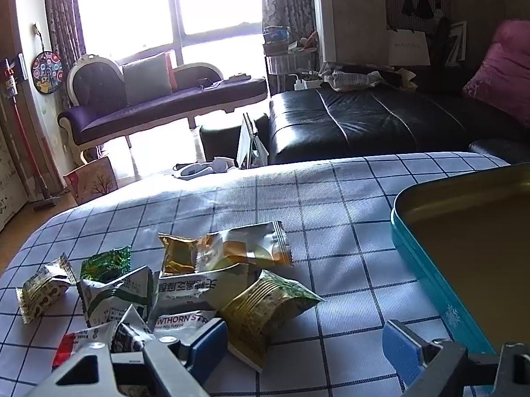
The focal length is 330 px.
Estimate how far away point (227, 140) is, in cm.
158.0
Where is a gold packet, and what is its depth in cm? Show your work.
Position in the image: (275, 300)
Opposite edges: (231, 352), (293, 280)
Size in the image = sqrt((293 - 231)^2 + (352 - 280)^2) = 95 px
True size: about 6.0 cm
Depth = focal length * true size / size in the image = 330 * 6.0 / 95 = 20.8 cm
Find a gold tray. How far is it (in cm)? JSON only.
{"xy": [520, 244], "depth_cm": 24.0}
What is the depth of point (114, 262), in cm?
25.1
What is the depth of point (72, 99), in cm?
193.5
